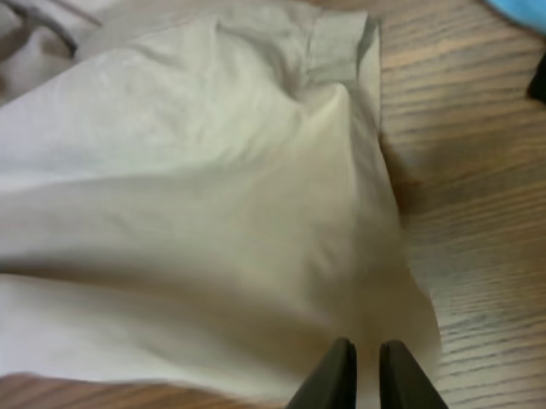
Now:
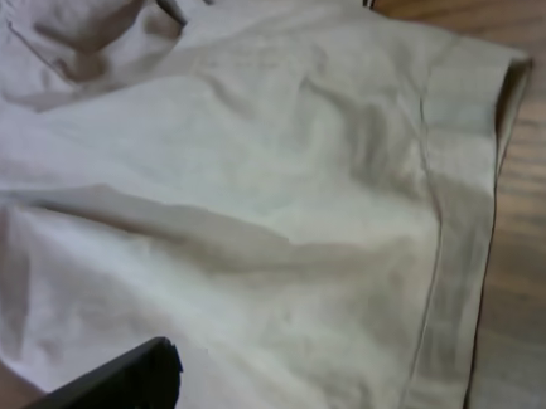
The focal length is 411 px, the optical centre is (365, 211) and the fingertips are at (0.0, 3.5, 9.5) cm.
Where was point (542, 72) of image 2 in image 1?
[386, 34]
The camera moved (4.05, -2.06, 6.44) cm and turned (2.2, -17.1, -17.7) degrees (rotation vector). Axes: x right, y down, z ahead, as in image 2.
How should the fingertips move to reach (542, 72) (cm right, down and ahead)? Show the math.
Match in image 1: (386, 34)
Lens distortion: small
Without the rotation = (386, 34) rotated by (-2.2, 17.1, 17.7) degrees = (567, 74)
Parallax in x = 567 - 542 = 25 px
Pixels from centre = 567 - 365 = 202 px
Depth = (focal length * move right - pixels from centre * move ahead) / parallax = (411 * 4.05 - 202 * 6.44) / 25 = (1664.55 - 1300.88) / 25 = 363.67 / 25 = 14.5 cm
Right of the camera = (x - centre x) * depth / focal length = (542 - 365) * 14.5 / 411 = 6.2 cm
Down from the camera = (y - centre y) * depth / focal length = (72 - 211) * 14.5 / 411 = -4.9 cm
From the fingertips = (right, down, depth) - fingertips = (6.2, -4.9, 14.5) - (0.0, 3.5, 9.5) = (6.2, -8.4, 5.0) cm
Between the fingers? no
